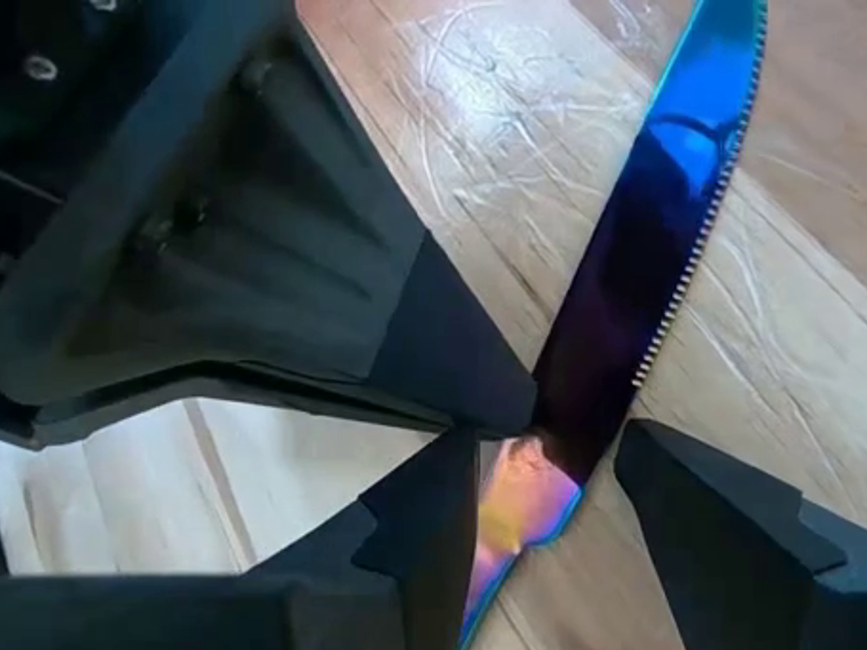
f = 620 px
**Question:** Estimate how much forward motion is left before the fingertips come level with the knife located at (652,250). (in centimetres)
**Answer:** 1.0 centimetres from the fingertips.

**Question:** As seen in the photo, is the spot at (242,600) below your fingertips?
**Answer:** Yes.

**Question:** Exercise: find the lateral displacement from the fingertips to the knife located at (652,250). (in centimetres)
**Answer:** For the knife located at (652,250): 1.4 centimetres to the right.

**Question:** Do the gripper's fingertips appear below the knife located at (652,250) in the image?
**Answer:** Yes.

